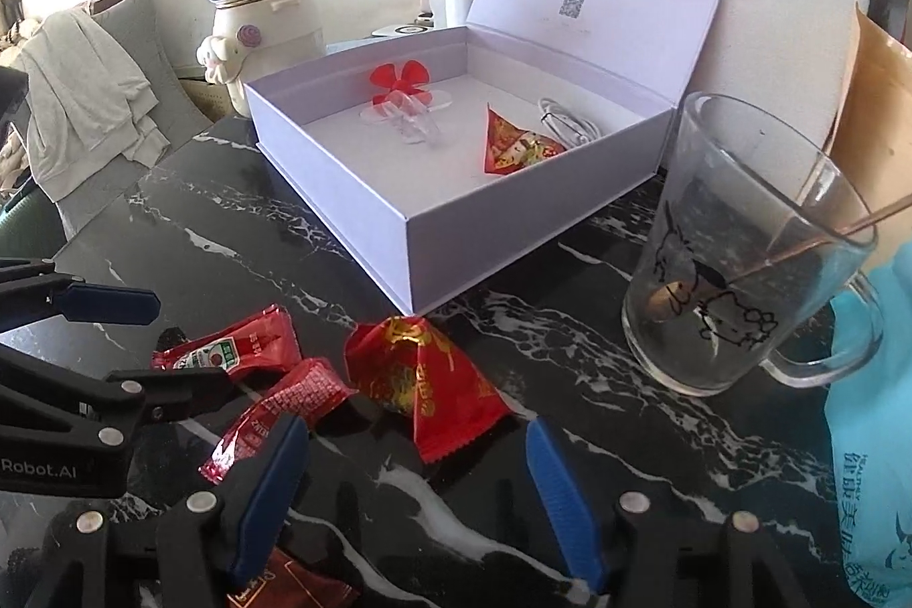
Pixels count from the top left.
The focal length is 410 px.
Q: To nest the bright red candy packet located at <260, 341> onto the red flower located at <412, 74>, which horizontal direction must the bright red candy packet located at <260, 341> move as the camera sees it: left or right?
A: right
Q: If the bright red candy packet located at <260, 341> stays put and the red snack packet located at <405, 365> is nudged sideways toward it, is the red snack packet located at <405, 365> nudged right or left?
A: left
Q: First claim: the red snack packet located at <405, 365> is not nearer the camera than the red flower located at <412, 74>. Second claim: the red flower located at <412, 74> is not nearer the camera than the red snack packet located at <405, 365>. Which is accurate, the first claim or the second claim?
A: the second claim
